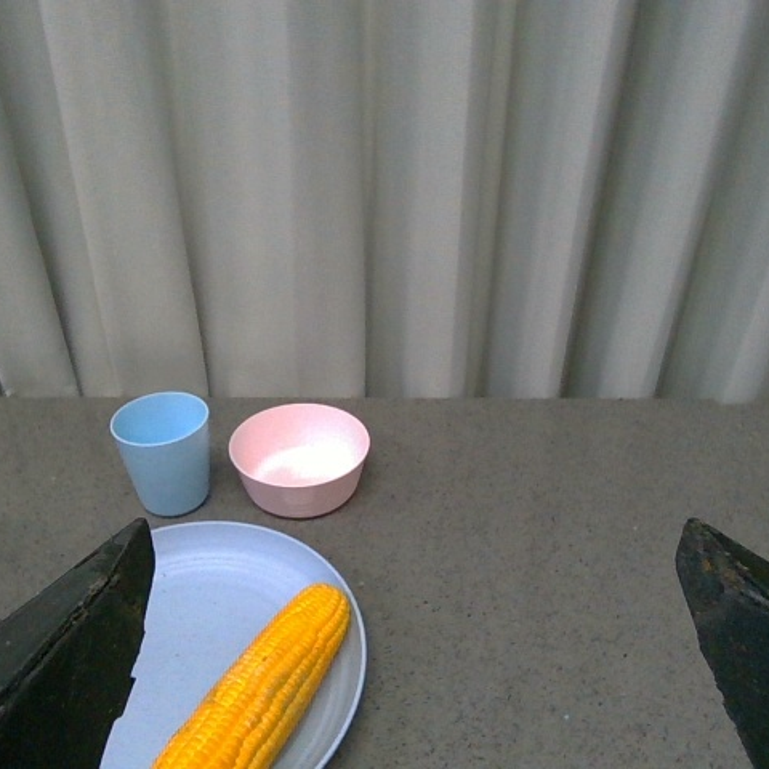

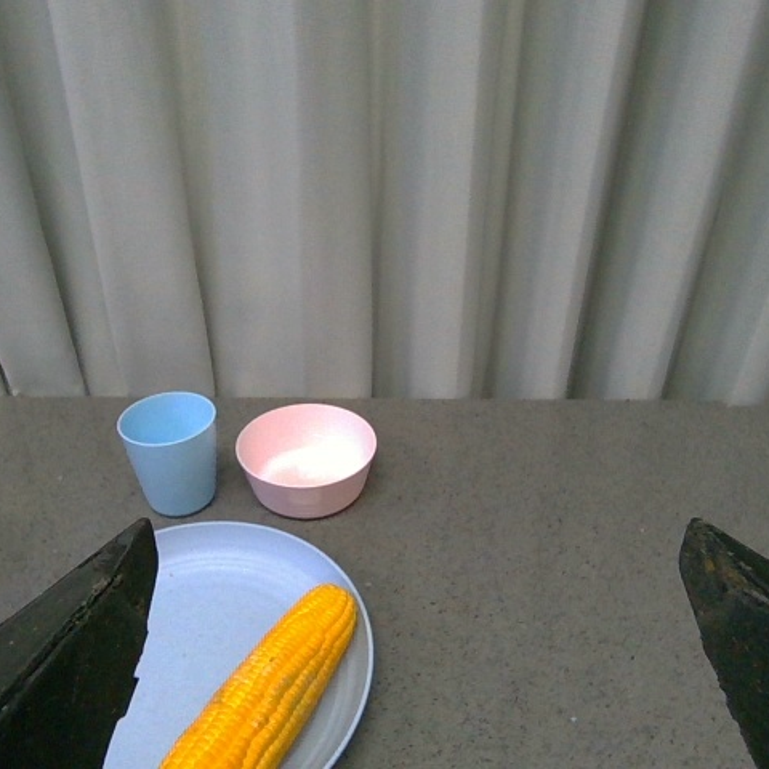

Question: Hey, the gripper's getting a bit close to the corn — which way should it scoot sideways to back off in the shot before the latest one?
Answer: Right.

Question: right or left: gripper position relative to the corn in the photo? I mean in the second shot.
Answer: Right.

